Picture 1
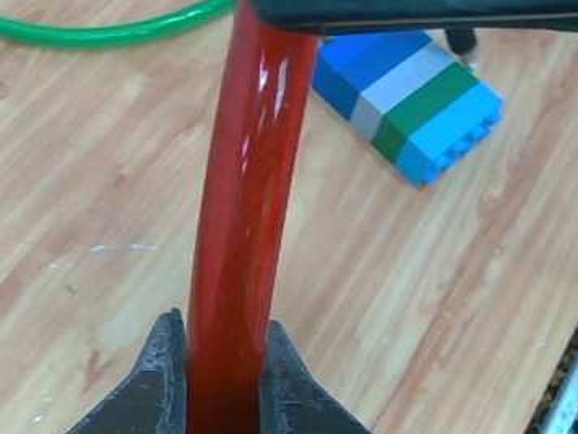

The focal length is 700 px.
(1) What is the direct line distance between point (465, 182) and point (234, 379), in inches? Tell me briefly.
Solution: Looks like 13.9in.
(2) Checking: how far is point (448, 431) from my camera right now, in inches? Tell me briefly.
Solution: 14.4in.
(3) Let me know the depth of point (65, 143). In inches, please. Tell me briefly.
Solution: Somewhere near 16.0in.
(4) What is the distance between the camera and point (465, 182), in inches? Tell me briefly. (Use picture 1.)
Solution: Estimated at 17.1in.
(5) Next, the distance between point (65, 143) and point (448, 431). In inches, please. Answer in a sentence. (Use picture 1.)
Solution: I get 10.5in.
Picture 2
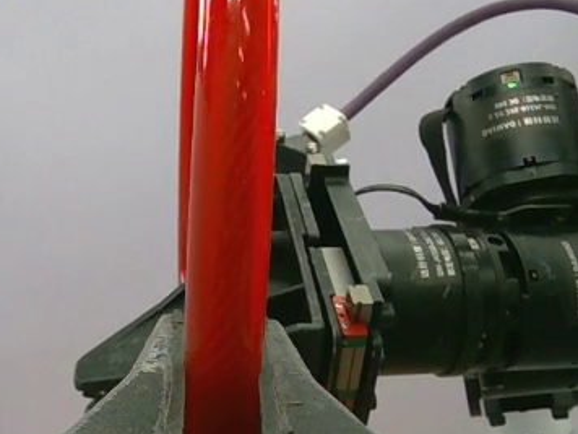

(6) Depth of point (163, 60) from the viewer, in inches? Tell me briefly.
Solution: Depth: 36.2in.
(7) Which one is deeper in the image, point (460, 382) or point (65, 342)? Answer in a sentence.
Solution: Point (65, 342) is the farther one.
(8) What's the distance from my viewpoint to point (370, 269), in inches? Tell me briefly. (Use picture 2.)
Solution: Around 9.3in.
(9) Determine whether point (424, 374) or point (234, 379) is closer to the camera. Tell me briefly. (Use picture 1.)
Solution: Looks like point (234, 379).
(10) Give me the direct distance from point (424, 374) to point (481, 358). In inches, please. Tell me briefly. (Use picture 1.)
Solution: Approximately 1.3in.
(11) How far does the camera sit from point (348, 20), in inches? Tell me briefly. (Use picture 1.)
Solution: Approximately 2.9in.
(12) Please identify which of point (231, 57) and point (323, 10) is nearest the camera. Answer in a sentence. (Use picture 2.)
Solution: Pretty sure it's point (231, 57).
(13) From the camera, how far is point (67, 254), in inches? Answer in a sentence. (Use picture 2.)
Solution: The depth is 37.6in.
